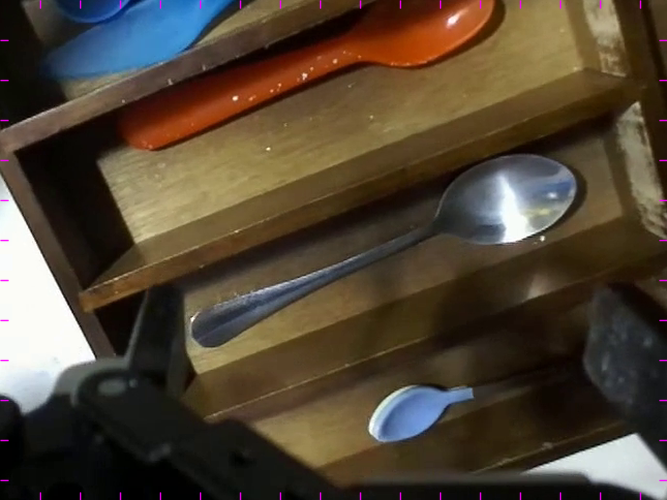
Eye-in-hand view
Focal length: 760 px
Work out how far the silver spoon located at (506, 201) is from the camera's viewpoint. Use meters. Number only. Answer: 0.340
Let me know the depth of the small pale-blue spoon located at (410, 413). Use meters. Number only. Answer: 0.372
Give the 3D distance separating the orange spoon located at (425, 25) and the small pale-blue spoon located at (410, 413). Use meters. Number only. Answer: 0.180
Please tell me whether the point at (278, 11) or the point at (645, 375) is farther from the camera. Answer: point at (278, 11)
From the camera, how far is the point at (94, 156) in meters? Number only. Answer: 0.318
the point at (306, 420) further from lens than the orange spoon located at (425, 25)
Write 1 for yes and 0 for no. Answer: 1
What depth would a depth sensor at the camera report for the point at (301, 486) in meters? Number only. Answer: 0.088
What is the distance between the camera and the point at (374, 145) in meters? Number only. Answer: 0.333
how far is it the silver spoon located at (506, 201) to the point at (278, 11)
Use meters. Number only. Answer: 0.130
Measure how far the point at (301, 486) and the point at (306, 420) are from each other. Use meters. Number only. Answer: 0.285
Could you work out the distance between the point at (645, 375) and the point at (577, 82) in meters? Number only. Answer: 0.198
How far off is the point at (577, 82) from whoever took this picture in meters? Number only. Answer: 0.318
